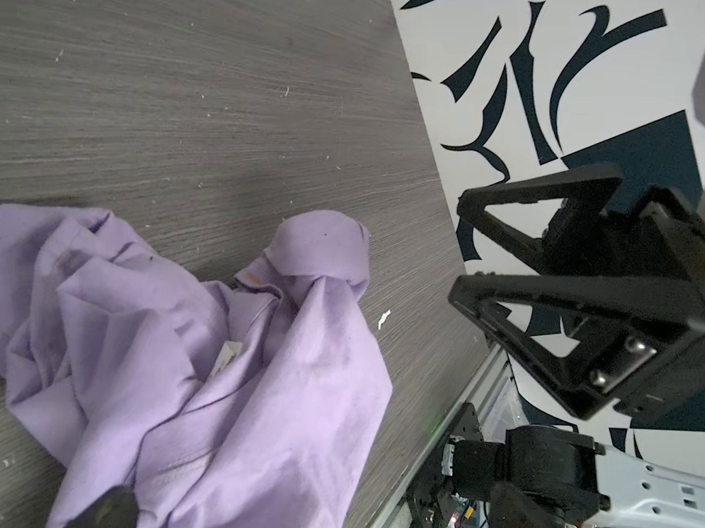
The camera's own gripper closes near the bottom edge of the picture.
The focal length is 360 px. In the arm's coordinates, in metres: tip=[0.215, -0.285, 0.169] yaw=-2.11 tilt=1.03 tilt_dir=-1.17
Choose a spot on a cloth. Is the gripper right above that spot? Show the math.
Cloth: pixel (237, 452)
Going straight down, the gripper lands at: (153, 476)
Gap right in the image ≈ 0.035 m
Gap up in the image ≈ 0.008 m
Image right, in the arm's axes = (cos(yaw), sin(yaw)) = (cos(-2.11), sin(-2.11)) = (-0.513, -0.858)
Image up, in the arm's axes = (-sin(yaw), cos(yaw)) = (0.858, -0.513)
Move = gap right · image right + gap up · image up = 0.035 · (-0.513, -0.858) + 0.008 · (0.858, -0.513) = (-0.011, -0.034) m
New position = tip + move = (0.215, -0.285) + (-0.011, -0.034) = (0.204, -0.319) m
Length of the move = √((-0.011)² + (-0.034)²) = 0.036 m
Lined up (within 0.02 m)? 0.036 ≥ 0.02, so no
